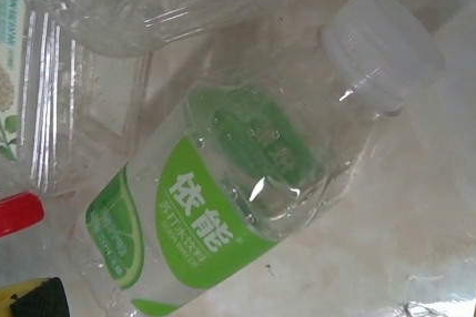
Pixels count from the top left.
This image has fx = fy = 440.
Query: how far ahead along the gripper direction is the white printed label seen at (0, 3)
Give it in cm.
Result: ~9.7 centimeters
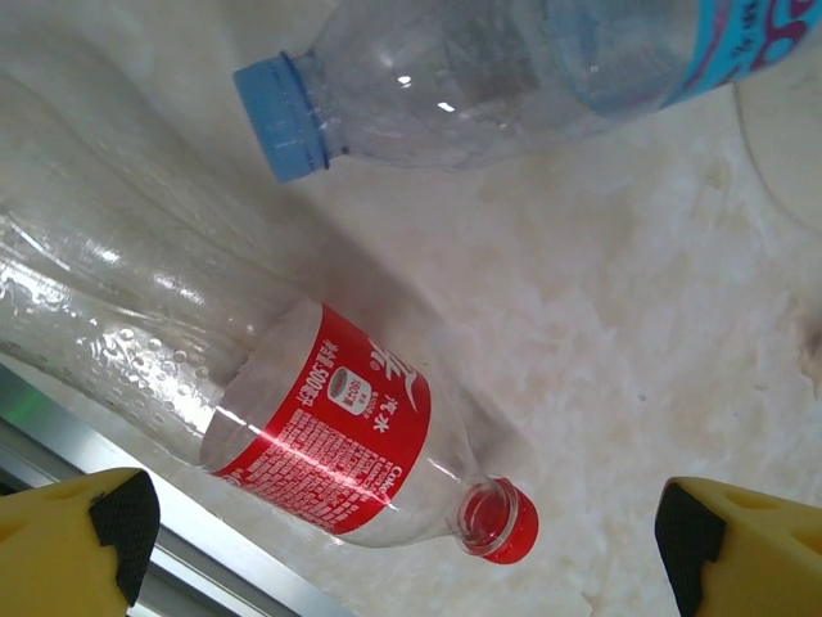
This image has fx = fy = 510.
Query: how far ahead along the gripper direction is the blue label seen at (746, 35)
Give it in cm.
Result: ~8.4 centimeters
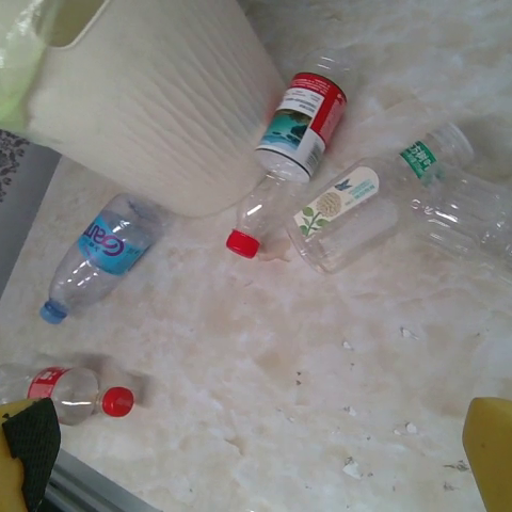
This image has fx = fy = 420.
Query: how far ahead along the gripper direction is the white printed label seen at (358, 186)
Give it in cm.
Result: ~26.8 centimeters
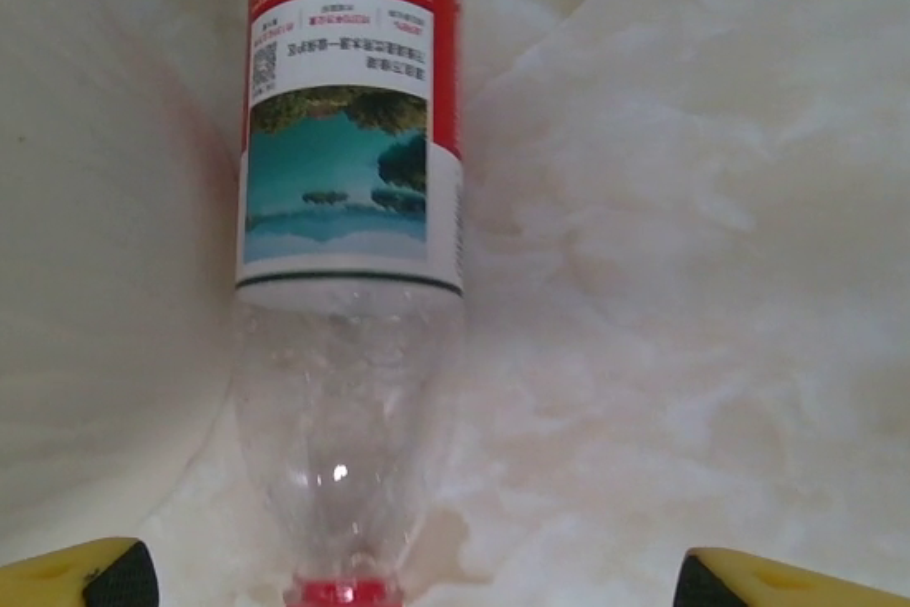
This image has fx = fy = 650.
Query: how far ahead along the gripper direction is the plastic bottle seen at (348, 267)
Give it in cm.
Result: ~7.8 centimeters
